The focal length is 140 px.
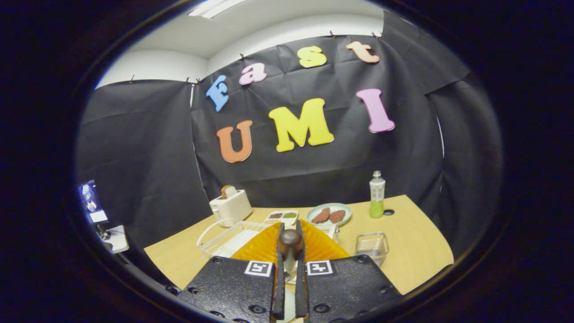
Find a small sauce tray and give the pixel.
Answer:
(281, 216)

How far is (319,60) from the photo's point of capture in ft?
2.23

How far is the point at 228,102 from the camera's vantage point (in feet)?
2.96

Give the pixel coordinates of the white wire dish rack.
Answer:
(223, 238)

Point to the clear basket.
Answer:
(371,246)

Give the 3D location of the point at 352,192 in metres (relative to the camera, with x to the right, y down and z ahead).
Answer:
(0.349, 0.179, 0.755)

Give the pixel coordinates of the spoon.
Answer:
[290, 242]

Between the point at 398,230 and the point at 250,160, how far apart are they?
0.90 metres

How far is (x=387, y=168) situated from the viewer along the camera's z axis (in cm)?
68.0

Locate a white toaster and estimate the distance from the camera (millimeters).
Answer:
[230,207], 608 millimeters

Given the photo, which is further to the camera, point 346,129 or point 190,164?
point 190,164

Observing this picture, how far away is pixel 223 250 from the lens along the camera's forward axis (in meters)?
0.37

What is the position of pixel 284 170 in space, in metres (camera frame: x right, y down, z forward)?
(-0.042, 0.038, 0.854)

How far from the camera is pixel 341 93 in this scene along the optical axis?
0.69 metres

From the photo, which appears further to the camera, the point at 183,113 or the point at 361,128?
the point at 183,113

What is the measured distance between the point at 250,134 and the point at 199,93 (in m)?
0.81

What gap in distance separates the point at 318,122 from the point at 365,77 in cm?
46.8

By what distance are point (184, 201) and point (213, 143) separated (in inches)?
22.33

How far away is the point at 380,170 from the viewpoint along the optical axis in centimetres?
69.4

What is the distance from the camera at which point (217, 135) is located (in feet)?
3.18

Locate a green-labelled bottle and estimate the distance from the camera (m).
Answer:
(377, 194), 0.456 m

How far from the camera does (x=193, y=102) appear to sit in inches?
37.39

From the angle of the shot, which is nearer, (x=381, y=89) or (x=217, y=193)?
(x=381, y=89)
